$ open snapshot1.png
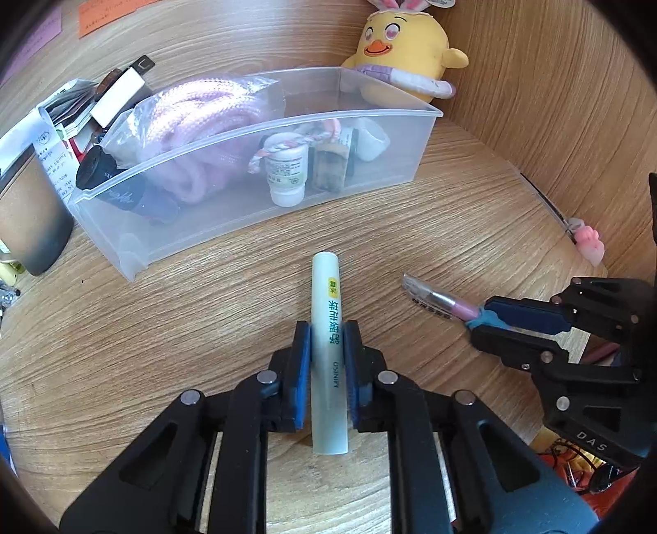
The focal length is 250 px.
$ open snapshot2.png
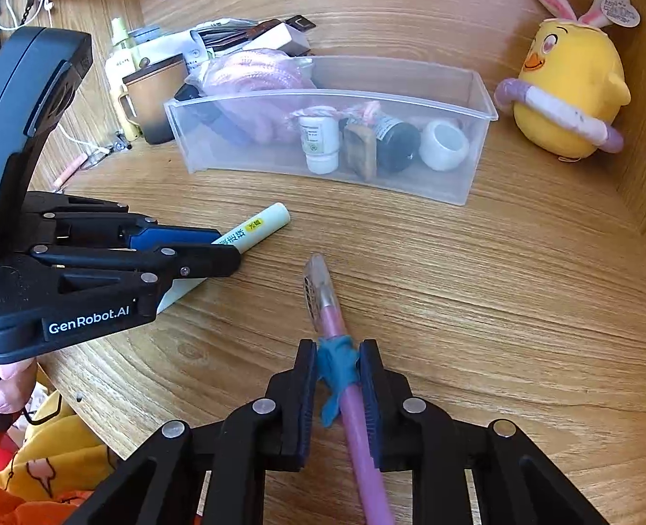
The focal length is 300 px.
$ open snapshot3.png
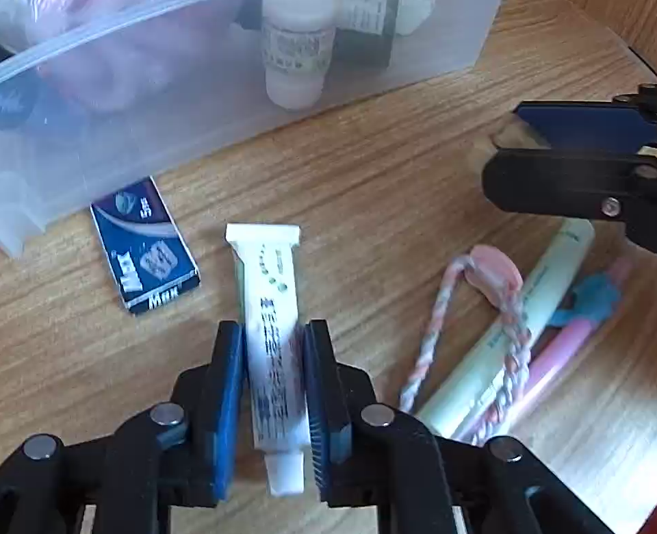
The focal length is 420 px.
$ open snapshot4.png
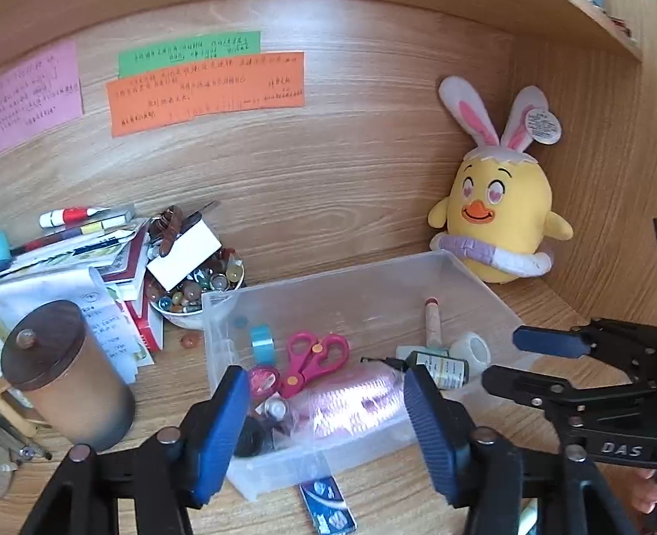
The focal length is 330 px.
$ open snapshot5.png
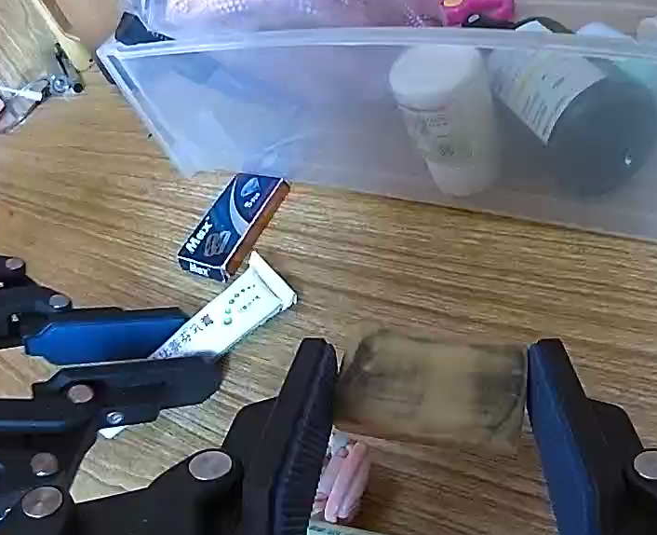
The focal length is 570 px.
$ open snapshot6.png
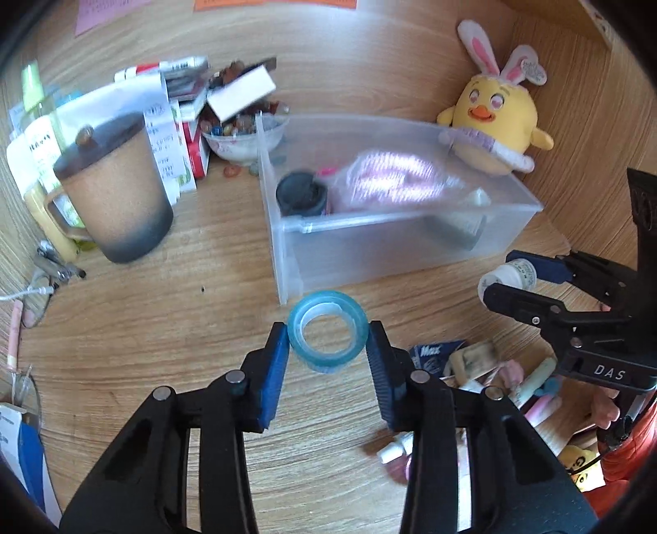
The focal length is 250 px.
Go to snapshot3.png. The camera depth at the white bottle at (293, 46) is 5 inches.
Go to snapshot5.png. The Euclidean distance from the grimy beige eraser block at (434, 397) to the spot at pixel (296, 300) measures 4 inches.
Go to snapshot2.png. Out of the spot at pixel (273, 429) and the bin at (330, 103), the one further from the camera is the bin at (330, 103).
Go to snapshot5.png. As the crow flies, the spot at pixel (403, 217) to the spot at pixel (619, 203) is 3 inches.
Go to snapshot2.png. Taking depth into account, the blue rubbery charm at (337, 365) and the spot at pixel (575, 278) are 6 inches apart.
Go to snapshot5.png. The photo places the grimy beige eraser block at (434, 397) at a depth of 4 inches.
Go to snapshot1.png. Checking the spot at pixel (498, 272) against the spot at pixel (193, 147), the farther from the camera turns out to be the spot at pixel (498, 272).
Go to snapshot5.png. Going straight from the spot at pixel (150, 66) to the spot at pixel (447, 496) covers 7 inches.
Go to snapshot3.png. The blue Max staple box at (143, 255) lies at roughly 5 inches from the camera.
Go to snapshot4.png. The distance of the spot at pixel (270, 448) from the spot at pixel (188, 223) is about 9 inches.
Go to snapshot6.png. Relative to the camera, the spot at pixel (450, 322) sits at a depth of 7 inches.
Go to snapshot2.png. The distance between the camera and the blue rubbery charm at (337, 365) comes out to 5 inches.
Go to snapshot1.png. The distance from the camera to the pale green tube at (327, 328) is 5 inches.
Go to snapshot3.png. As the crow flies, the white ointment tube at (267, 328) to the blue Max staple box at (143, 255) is 2 inches.
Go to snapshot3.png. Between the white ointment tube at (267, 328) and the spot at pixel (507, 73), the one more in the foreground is the white ointment tube at (267, 328).
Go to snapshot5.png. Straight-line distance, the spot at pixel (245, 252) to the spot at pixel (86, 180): 6 inches.
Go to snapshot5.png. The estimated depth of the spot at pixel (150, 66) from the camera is 8 inches.
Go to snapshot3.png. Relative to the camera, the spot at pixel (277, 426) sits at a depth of 4 inches.
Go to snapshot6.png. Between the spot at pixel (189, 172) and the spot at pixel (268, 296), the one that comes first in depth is the spot at pixel (268, 296).
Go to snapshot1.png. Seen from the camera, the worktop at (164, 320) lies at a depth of 5 inches.
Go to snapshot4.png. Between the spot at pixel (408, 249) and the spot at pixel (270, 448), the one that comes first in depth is the spot at pixel (270, 448).
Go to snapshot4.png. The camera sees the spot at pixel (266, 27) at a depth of 10 inches.
